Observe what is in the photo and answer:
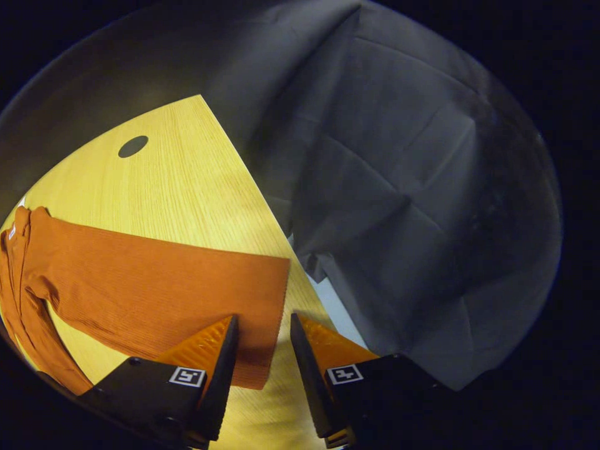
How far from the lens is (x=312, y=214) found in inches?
27.83

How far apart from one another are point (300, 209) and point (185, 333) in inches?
25.14

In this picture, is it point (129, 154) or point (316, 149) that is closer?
point (129, 154)

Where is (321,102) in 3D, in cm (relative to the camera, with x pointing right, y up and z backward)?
(7.4, 36.3, -44.1)

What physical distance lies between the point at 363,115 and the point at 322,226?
1.412ft

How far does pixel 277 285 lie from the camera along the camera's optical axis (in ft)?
0.500

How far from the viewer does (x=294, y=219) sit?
2.563ft

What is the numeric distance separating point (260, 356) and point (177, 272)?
10.3 cm

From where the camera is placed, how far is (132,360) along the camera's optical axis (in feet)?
0.145

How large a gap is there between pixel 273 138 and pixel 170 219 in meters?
0.441

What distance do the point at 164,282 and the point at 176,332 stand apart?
4.9 centimetres

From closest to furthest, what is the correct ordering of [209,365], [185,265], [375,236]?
[209,365] → [185,265] → [375,236]

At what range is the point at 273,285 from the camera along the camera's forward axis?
152mm

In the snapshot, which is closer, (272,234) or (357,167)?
(272,234)

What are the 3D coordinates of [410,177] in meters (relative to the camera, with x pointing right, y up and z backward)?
(0.269, 0.128, -0.420)

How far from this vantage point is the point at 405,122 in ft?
1.158

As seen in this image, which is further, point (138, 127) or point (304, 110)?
point (304, 110)

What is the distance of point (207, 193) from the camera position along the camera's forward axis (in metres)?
0.188

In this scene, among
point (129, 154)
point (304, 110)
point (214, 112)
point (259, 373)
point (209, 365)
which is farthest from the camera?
point (304, 110)

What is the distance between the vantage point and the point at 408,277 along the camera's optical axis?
20.81 inches

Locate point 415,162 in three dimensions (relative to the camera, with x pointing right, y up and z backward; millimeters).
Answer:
(276, 161, -393)

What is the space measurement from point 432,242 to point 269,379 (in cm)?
49.4

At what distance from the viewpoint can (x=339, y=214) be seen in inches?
24.81
